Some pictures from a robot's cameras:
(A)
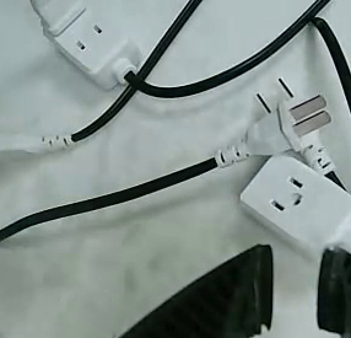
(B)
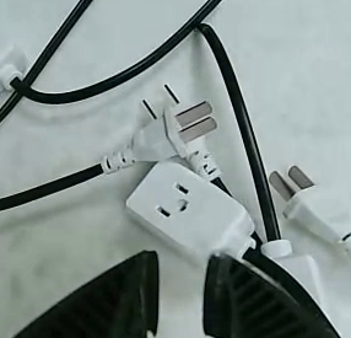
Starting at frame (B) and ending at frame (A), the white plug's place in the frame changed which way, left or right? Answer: Right
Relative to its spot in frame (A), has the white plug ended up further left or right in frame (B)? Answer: Left
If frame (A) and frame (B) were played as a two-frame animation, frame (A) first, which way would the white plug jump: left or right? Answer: Left
